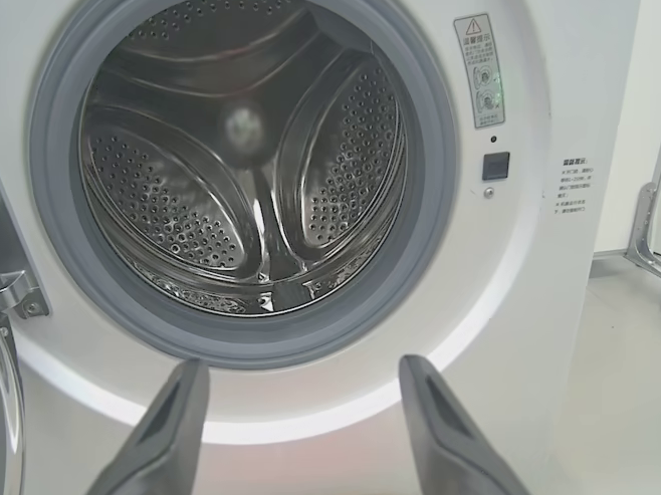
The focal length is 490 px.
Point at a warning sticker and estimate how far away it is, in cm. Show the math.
Position in the image: (472, 26)
Opposite edges: (470, 16), (493, 125)
Size in the image = √((493 - 470)² + (125 - 16)²) = 111 px
True size ≈ 8.1 cm
Distance from the camera = focal length × true size / size in the image = 490 × 8.1 / 111 = 35.8 cm
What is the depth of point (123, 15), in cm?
33.1
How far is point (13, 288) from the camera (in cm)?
39.3
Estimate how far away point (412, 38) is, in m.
0.358
